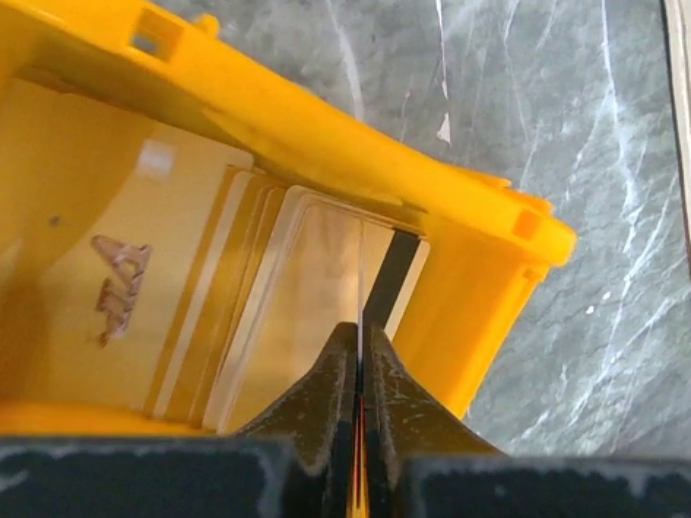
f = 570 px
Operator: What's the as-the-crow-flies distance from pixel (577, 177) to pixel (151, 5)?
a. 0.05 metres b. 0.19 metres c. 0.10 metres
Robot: b. 0.19 metres
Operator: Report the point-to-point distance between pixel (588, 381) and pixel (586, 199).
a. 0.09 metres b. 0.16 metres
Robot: a. 0.09 metres
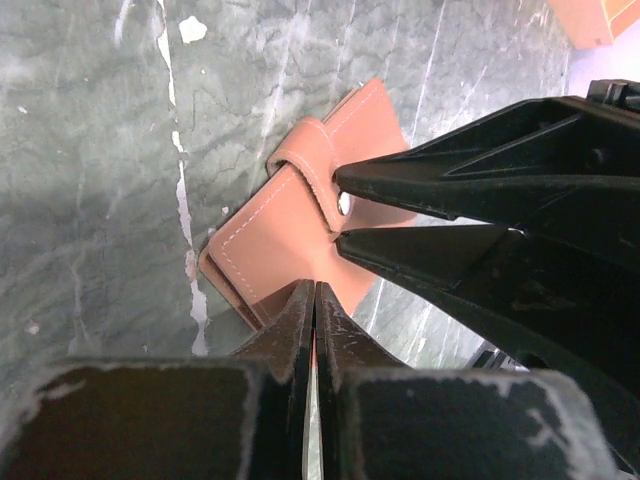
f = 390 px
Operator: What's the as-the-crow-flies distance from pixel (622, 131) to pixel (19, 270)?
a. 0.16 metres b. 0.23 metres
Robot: a. 0.16 metres
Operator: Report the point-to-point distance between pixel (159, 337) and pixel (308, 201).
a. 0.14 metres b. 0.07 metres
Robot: b. 0.07 metres
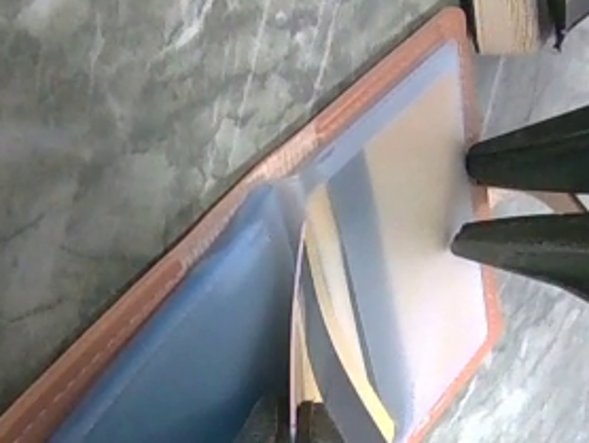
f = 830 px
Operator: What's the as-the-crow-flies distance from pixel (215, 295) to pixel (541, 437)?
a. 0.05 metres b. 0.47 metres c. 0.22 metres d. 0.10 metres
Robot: c. 0.22 metres
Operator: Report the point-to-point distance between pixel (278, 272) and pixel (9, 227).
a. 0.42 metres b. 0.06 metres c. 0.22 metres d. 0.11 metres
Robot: b. 0.06 metres
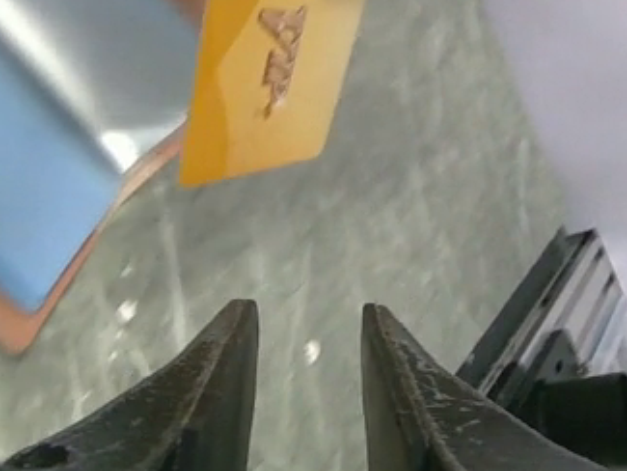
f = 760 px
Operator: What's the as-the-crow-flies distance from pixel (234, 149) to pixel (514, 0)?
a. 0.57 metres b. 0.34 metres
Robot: a. 0.57 metres
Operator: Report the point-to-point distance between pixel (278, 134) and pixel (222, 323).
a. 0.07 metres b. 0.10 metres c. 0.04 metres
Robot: b. 0.10 metres
